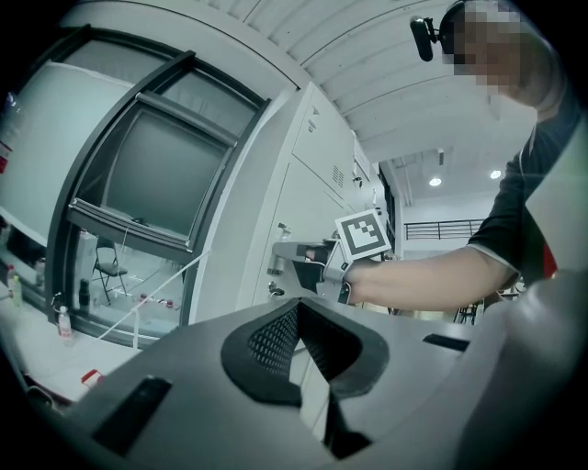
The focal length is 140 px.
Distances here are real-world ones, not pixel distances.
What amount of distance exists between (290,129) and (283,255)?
1.077ft

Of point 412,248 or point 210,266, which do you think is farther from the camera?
point 412,248

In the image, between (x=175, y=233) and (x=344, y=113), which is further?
(x=344, y=113)

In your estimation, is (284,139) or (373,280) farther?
(284,139)

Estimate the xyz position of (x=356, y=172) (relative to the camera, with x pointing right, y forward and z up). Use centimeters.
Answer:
(28.3, 58.5, 28.2)

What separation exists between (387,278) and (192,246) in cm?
92.4

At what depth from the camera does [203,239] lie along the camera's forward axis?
763 mm

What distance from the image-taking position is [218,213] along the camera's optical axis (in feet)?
2.564

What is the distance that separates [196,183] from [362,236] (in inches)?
41.25

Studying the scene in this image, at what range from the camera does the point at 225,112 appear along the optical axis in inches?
37.50

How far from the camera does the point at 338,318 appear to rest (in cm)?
7.6

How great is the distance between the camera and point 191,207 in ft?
2.577

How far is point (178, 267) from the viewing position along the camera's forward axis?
734 mm

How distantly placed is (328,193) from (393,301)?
345mm

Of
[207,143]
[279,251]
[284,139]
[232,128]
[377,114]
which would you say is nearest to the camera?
[279,251]

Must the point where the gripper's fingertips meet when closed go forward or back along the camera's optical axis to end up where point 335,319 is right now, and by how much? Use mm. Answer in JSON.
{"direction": "back", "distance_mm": 36}

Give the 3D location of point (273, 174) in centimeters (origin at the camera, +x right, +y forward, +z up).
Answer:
(-4.6, 28.5, 12.5)

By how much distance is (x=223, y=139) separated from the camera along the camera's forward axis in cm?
82.0

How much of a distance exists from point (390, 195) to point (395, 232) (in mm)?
1525

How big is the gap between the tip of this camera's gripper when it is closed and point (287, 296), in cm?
20.9

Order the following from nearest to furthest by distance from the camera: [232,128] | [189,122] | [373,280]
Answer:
[373,280] < [189,122] < [232,128]

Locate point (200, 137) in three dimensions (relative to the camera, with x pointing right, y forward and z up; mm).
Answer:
(-696, 791, 708)

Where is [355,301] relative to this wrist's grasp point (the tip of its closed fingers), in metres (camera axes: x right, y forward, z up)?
(0.085, 0.083, -0.054)

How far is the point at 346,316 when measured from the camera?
3.02 inches

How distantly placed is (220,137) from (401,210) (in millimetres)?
6772

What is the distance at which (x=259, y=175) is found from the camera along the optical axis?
0.346 metres

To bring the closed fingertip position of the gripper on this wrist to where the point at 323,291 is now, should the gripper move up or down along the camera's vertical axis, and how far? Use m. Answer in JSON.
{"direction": "down", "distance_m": 0.038}
